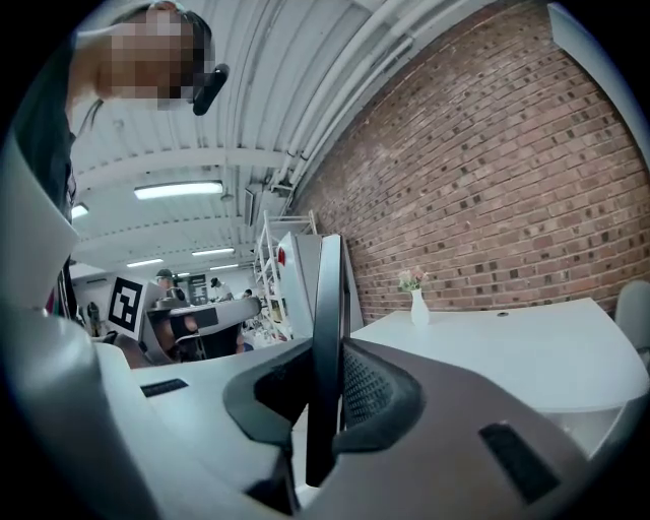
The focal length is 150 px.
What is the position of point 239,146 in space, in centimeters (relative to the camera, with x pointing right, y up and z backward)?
(-119.2, 155.6, -161.5)

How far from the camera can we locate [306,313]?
3.807 feet

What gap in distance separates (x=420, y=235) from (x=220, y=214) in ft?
12.64

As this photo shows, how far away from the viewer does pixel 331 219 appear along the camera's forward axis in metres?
1.80

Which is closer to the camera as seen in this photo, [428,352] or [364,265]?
[428,352]

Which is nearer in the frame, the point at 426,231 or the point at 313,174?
the point at 426,231

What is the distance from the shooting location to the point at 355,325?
1388 millimetres

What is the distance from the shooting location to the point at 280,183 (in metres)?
2.16

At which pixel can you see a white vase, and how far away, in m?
(416, 306), 0.763 m

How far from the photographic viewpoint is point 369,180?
4.059 ft

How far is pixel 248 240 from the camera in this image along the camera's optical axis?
4.04 metres

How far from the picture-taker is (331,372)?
85 millimetres

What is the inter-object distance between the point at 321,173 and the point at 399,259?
1518 millimetres

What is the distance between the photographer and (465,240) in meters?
0.70

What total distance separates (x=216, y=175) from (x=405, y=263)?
9.230 feet

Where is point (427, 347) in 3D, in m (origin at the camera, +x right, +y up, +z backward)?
(0.407, -0.351, -0.526)

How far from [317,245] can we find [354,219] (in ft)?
1.50

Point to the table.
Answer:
[508,346]
